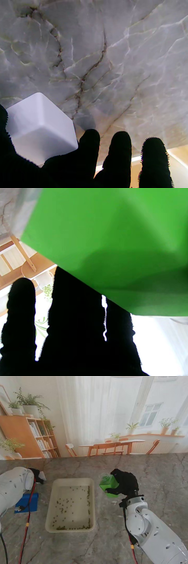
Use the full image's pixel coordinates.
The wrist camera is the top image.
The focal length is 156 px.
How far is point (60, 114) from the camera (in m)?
0.14
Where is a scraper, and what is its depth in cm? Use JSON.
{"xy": [39, 128], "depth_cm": 10.5}
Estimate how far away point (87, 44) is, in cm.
9.7
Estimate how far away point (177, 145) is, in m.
0.30
